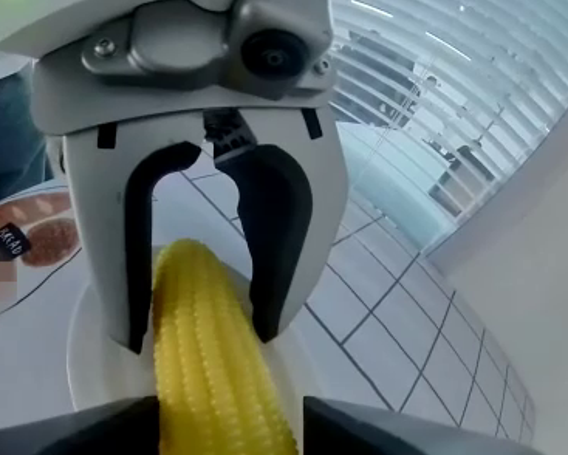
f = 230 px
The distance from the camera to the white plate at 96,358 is 0.084 meters.
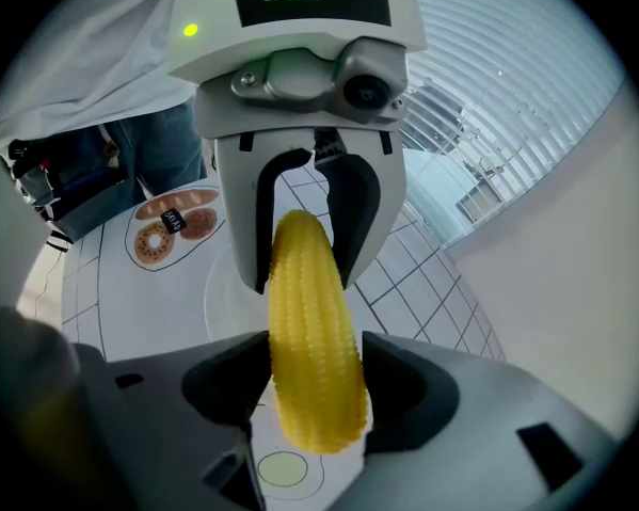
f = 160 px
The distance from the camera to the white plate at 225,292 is 0.144 meters.
